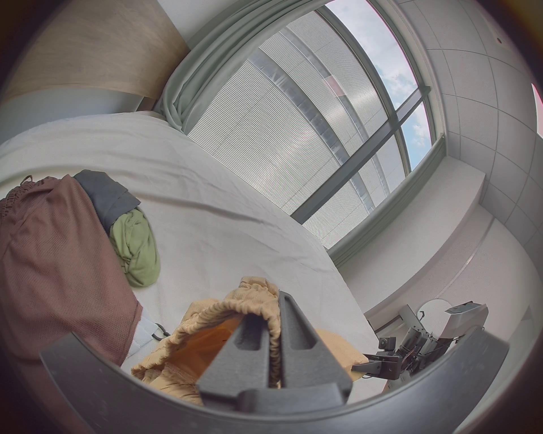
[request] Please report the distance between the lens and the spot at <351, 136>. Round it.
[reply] around 1.23 m
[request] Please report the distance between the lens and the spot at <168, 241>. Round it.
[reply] around 0.28 m
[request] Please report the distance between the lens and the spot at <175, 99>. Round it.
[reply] around 0.64 m
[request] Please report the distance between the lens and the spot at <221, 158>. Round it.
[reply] around 1.10 m
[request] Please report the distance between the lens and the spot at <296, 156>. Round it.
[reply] around 1.24 m
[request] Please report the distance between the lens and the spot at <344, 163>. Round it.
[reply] around 1.39 m
